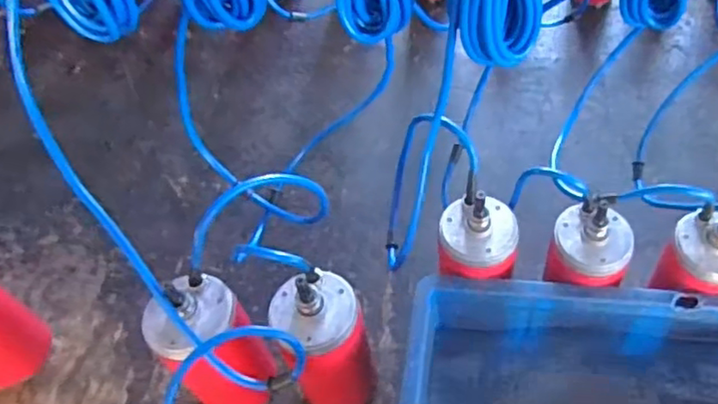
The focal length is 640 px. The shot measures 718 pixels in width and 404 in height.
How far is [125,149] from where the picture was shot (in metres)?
0.941

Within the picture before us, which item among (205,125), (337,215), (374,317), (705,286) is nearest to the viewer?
(705,286)

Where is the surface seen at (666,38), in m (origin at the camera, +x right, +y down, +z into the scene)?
(0.490, -0.262, 0.950)

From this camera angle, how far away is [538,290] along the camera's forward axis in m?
0.571

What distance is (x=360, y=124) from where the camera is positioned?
896mm

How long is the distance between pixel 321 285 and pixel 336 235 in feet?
0.804

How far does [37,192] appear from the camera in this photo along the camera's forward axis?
0.909 meters

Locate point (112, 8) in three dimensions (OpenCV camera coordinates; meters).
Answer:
(-0.190, -0.153, 0.537)

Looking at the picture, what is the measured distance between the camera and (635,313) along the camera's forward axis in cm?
55.2

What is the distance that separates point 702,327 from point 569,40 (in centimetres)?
53.7

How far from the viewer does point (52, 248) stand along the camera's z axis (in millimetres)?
851

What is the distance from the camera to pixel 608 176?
0.788 meters

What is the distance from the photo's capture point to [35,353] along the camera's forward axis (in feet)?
2.444

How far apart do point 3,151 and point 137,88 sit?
0.621 feet

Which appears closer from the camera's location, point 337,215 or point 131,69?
point 337,215

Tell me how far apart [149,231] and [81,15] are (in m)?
0.338

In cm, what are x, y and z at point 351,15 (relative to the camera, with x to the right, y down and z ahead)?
(-0.4, -14.8, 51.0)

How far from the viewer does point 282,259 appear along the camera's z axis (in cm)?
55.5

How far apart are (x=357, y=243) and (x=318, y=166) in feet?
0.441

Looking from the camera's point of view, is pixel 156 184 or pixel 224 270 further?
pixel 156 184

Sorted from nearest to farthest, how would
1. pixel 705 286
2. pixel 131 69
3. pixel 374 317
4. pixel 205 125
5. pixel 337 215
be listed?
pixel 705 286
pixel 374 317
pixel 337 215
pixel 205 125
pixel 131 69

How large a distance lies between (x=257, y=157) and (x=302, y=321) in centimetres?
37.4
